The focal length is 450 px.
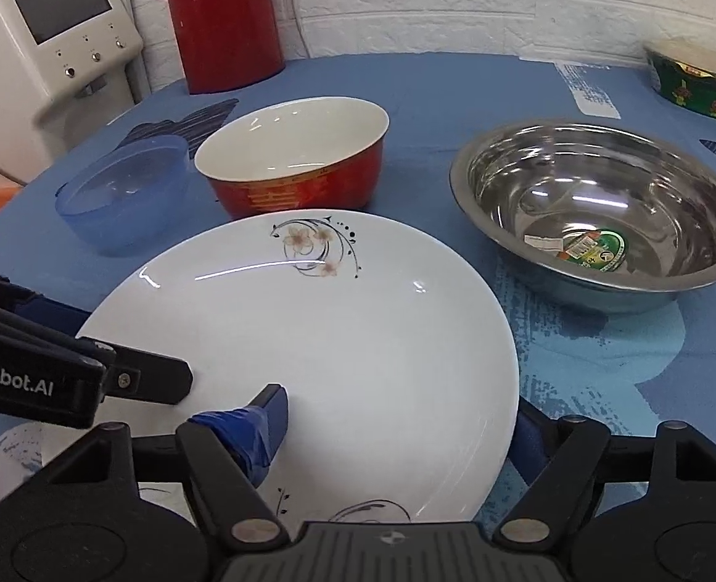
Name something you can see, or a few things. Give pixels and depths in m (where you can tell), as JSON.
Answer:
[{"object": "blue plastic bowl", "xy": [123, 191]}, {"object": "green bowl", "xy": [703, 79], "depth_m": 0.320}, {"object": "white appliance", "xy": [37, 55], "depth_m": 0.445}, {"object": "red bowl", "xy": [296, 153], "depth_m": 0.288}, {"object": "steel bowl", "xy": [598, 209], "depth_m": 0.223}]

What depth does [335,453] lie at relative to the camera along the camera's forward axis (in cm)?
15.5

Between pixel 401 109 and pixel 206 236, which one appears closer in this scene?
pixel 206 236

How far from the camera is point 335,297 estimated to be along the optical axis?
0.678 ft

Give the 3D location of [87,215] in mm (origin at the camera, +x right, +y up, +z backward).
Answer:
(-164, 44, -241)

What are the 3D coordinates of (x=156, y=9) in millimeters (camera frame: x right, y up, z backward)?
(-334, 446, -588)

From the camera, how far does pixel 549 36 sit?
48.1 cm

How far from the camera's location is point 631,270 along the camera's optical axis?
20.3 centimetres

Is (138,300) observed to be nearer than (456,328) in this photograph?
No

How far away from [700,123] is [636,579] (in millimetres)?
463

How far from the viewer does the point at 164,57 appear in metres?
0.645

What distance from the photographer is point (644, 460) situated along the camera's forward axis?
0.244 ft

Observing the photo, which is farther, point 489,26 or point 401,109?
point 489,26

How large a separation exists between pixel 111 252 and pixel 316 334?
0.177 m

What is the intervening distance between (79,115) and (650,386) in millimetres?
771

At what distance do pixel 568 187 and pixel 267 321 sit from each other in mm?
171

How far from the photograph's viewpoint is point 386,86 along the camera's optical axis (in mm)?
445

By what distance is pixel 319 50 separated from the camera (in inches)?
23.02
